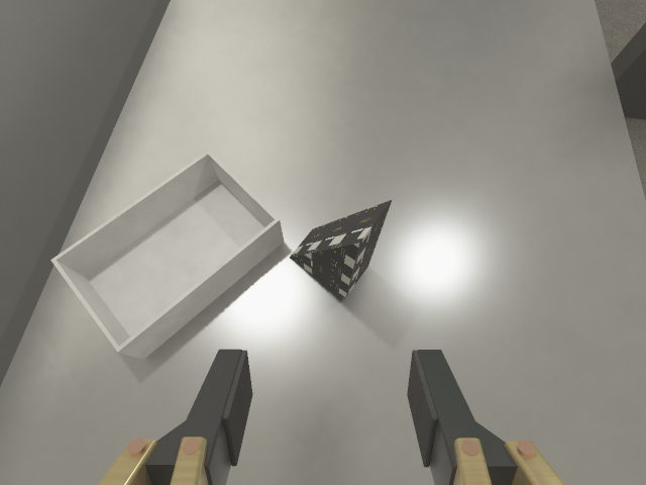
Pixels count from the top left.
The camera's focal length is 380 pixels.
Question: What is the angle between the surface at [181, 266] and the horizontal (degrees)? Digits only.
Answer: 0

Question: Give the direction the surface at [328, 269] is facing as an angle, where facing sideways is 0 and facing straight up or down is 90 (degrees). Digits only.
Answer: 0

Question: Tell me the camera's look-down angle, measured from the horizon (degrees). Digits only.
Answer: 66

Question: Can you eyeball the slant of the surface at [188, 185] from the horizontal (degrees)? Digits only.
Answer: 90

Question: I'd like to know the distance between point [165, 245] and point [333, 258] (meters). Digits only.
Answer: 0.26

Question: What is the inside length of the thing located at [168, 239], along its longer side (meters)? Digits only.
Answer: 0.22

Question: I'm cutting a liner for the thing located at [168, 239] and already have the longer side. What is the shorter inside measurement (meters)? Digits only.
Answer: 0.14

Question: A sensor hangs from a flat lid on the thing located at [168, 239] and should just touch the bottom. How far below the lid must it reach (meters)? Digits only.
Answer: 0.06

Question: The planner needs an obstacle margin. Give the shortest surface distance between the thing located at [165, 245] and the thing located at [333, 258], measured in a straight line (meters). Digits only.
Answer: 0.02

